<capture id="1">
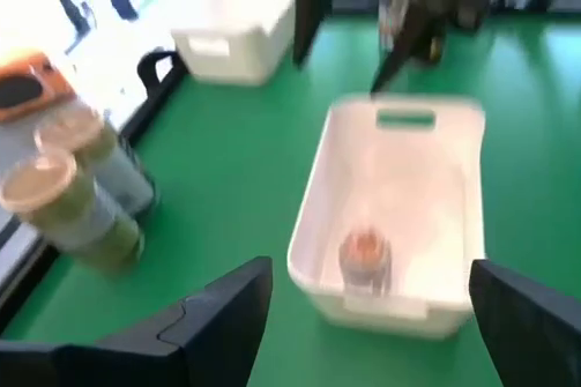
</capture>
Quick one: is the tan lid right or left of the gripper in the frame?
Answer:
left
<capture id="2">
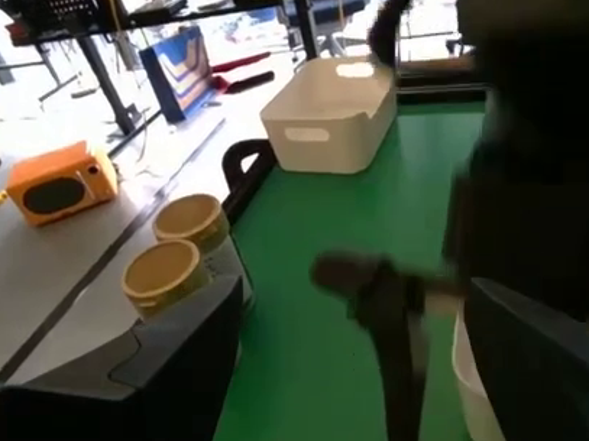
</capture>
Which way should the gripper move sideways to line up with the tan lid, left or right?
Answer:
left
